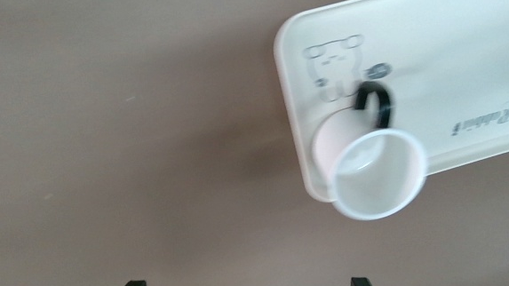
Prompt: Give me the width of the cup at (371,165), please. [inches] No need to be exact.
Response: Around 3 in across.

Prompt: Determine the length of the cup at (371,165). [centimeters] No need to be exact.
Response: It's 12 cm long.

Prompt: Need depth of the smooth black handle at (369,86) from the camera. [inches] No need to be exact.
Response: Somewhere near 13 in.

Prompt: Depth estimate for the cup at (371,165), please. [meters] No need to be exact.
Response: Close to 0.41 m.

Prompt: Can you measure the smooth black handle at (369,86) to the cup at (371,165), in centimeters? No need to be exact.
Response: About 12 cm apart.

